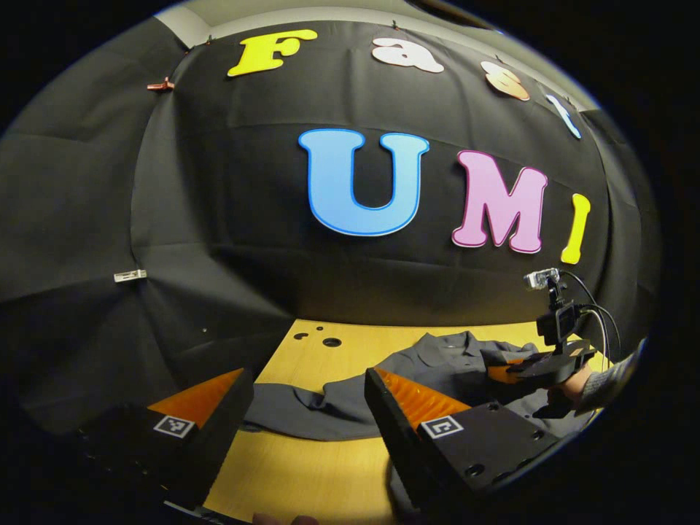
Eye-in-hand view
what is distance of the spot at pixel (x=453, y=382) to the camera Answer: 45.1 cm from the camera.
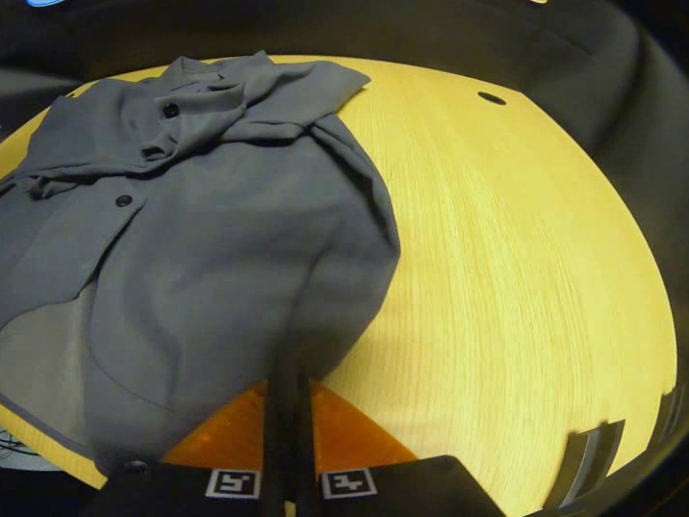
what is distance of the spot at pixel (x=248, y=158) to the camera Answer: 23.8 cm from the camera.
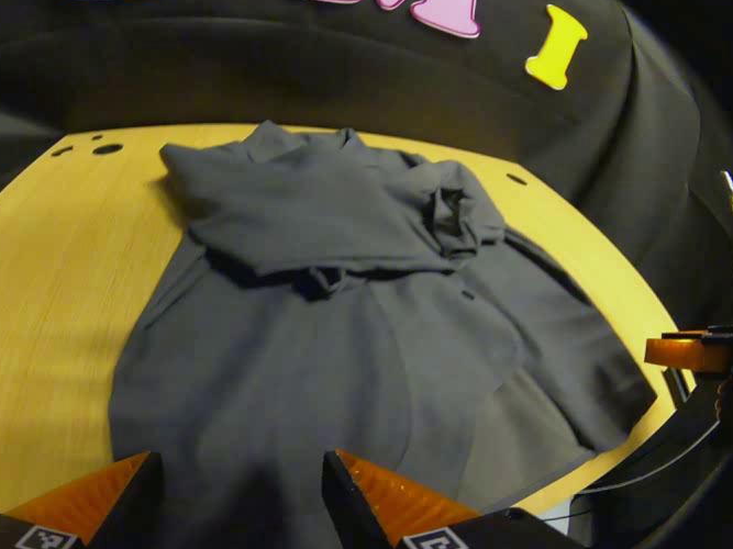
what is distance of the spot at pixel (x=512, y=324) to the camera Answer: 28.6 cm from the camera.
